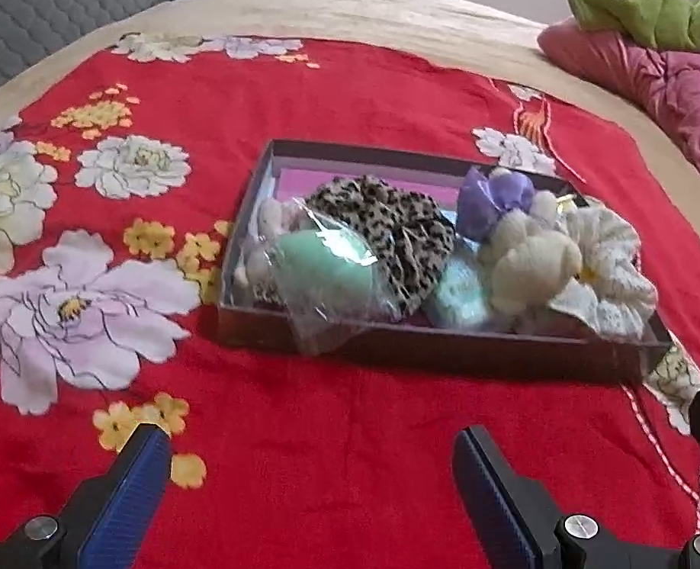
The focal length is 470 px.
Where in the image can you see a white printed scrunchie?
(607, 271)

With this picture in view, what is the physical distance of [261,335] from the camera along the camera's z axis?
25.5 cm

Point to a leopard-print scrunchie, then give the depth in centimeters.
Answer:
(386, 236), 27.3 centimeters

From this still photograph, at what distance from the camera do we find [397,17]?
1068 mm

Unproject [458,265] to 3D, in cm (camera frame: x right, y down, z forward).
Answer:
(7.1, -1.3, 30.1)

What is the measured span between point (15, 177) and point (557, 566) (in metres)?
0.447

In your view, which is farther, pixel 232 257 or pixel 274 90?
pixel 274 90

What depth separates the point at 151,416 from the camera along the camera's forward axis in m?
0.218

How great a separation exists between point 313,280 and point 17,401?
0.176 meters

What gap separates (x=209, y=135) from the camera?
444 mm

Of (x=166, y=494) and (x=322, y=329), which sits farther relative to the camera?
(x=322, y=329)

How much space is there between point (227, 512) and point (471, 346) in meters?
0.157

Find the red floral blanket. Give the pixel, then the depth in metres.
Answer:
(324, 509), 0.204 metres

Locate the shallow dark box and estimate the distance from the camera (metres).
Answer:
(422, 352), 0.262 metres

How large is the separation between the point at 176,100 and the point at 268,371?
388mm

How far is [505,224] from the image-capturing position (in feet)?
0.933

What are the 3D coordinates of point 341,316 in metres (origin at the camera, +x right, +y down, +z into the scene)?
(-0.004, 0.017, 0.243)

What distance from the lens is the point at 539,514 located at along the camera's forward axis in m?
0.080

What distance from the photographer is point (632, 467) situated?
0.242 m

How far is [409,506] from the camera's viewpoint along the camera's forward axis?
21.3 cm

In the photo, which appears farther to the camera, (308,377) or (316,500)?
(308,377)

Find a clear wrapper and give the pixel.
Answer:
(324, 271)
